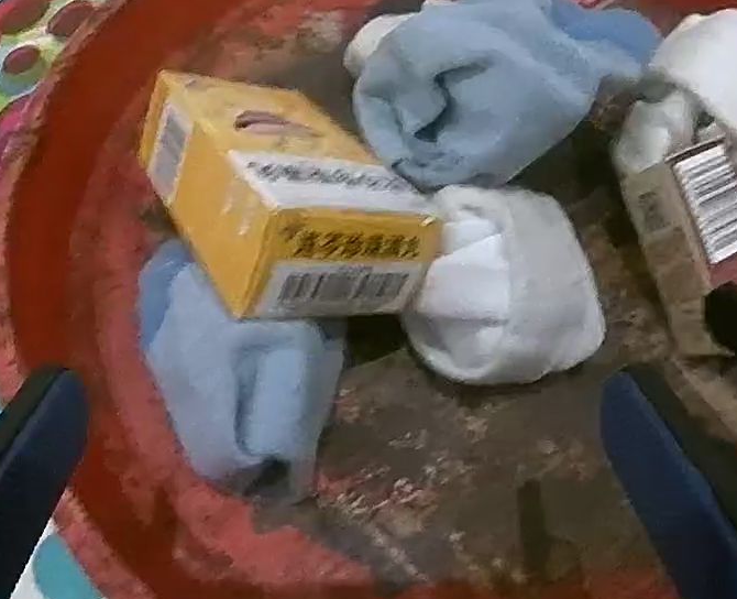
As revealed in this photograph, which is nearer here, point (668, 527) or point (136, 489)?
point (668, 527)

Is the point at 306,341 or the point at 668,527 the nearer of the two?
the point at 668,527

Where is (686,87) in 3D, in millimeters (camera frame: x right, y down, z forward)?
(107, -67, 201)

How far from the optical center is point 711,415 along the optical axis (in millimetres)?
198

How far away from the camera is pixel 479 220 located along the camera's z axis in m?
0.174

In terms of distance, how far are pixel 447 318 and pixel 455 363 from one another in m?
0.014

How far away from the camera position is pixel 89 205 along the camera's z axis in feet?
0.737

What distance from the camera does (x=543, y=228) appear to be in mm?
176

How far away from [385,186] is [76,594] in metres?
0.145

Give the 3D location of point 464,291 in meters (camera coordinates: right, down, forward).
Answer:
(0.025, -0.002, 0.173)

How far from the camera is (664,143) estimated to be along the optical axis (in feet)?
0.686

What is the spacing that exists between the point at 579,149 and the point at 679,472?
178 millimetres

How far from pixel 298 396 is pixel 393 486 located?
5.3 centimetres

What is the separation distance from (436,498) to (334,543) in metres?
0.031

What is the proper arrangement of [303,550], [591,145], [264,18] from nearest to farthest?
[303,550] < [591,145] < [264,18]

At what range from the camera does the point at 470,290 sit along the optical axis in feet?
0.567

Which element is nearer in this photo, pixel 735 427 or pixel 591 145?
pixel 735 427

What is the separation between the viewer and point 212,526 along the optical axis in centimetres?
18.2

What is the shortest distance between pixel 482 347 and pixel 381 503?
0.053 metres

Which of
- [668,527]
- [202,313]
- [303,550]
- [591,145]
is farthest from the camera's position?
[591,145]

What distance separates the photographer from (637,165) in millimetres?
214

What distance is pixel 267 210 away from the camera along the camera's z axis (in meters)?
0.140

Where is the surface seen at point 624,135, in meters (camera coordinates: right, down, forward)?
(0.090, -0.054, 0.219)
